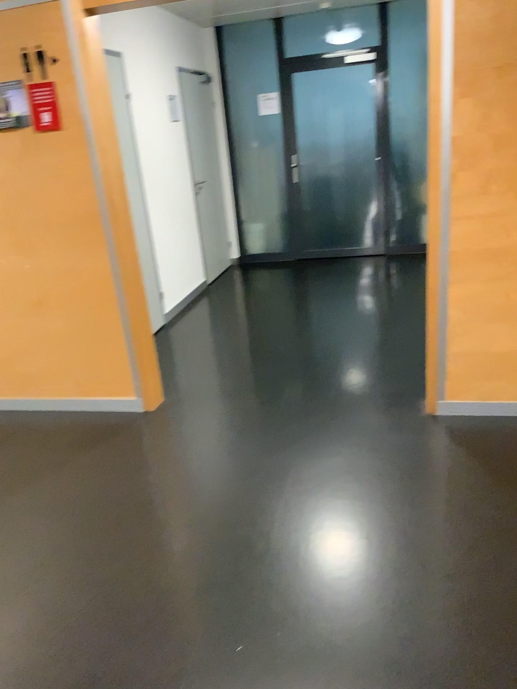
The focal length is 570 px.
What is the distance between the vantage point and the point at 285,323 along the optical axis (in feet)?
14.5

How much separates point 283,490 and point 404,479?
0.50m

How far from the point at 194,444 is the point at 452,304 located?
140cm

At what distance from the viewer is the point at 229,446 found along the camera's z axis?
2758 mm

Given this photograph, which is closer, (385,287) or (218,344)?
(218,344)

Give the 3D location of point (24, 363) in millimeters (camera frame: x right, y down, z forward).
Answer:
(-1370, 155, 3369)

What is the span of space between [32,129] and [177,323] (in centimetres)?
204

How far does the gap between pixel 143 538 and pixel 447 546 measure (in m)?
1.10

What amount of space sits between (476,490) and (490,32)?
5.95 feet

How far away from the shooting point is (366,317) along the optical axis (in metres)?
4.30

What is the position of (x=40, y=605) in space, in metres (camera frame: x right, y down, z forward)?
(-0.72, 0.89, 1.90)

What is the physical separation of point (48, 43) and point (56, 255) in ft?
3.34

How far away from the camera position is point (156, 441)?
2889mm

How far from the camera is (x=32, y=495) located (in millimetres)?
2510

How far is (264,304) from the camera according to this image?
4.95 metres

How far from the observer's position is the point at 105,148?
110 inches

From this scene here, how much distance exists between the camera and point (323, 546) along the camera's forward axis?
2033 millimetres

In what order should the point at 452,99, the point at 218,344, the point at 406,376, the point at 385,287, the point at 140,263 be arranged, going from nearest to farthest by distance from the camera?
the point at 452,99 → the point at 140,263 → the point at 406,376 → the point at 218,344 → the point at 385,287

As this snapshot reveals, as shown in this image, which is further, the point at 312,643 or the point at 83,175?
the point at 83,175

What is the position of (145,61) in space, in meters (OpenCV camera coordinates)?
(-0.85, -2.08, 4.34)

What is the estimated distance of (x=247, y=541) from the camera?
82.7 inches

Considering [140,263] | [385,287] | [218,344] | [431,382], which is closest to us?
[431,382]

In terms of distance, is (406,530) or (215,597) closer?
(215,597)
